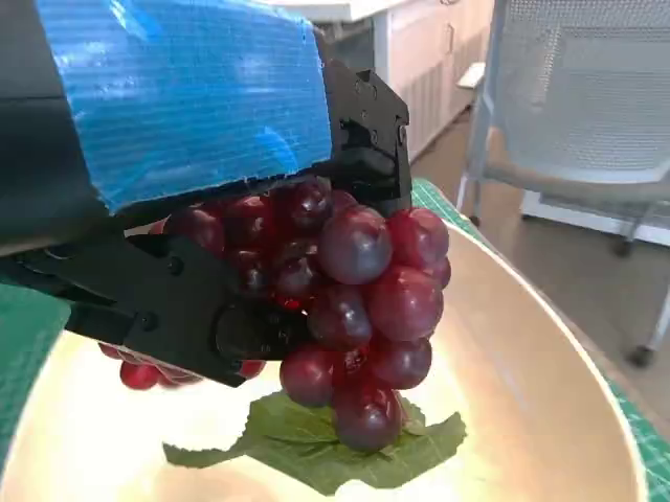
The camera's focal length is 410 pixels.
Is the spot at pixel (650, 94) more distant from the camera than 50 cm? Yes.
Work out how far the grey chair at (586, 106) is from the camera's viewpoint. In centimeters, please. 81.4 cm.
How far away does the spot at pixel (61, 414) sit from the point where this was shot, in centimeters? 18.4 cm.
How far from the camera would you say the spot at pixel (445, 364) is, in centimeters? 23.3 cm.
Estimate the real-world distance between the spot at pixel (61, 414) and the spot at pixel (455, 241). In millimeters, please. 227 mm.
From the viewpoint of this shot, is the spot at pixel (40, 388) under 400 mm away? Yes.
